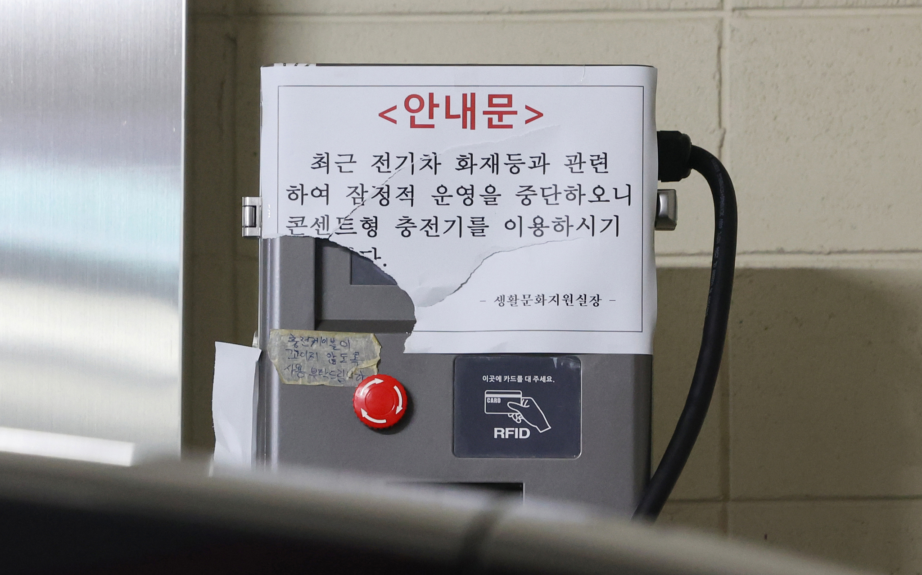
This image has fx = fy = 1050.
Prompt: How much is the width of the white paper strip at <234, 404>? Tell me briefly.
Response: 34 millimetres or so.

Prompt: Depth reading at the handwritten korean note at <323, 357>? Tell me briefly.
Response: It's about 778 millimetres away.

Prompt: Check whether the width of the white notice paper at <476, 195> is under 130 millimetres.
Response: No.

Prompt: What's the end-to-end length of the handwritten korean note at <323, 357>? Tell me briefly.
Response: 82 millimetres.

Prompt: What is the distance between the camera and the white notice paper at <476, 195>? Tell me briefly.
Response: Roughly 782 millimetres from the viewpoint.

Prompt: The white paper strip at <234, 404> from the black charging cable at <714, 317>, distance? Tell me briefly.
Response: They're about 375 millimetres apart.

